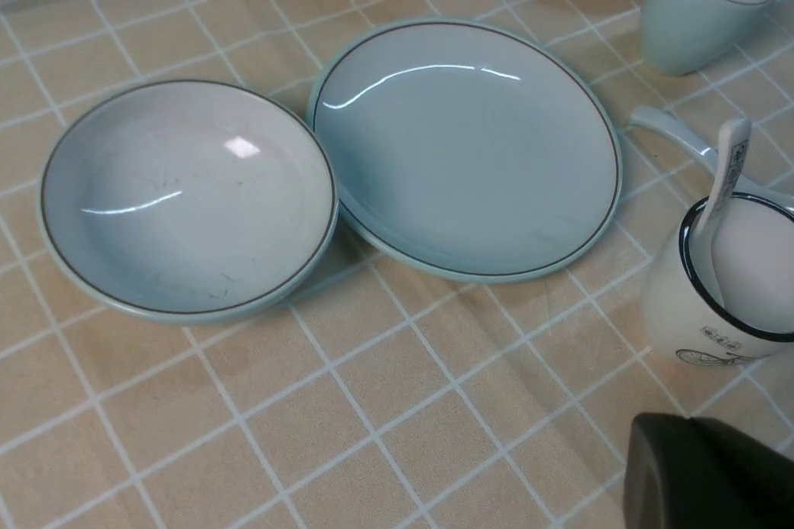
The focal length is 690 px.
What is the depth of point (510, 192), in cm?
39.1
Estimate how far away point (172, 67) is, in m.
0.392
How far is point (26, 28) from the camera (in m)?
0.384
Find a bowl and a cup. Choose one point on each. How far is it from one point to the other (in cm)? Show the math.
Bowl: pixel (188, 208), depth ≈ 35.2 cm
Cup: pixel (776, 275), depth ≈ 34.0 cm
Offset in the image plane ≈ 29.5 cm
Depth offset = 35.2 - 34.0 = 1.2 cm
Total distance = sqrt(offset in the image plane^2 + depth offset^2) = sqrt(29.5^2 + 1.2^2) = 29.5 cm
